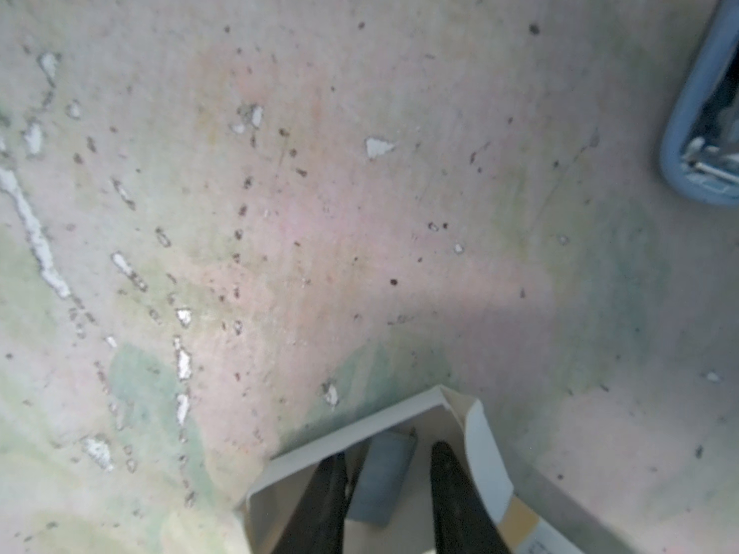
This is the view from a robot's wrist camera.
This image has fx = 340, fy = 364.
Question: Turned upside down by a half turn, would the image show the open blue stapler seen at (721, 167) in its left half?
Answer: yes

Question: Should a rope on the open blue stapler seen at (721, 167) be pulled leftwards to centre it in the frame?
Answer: yes

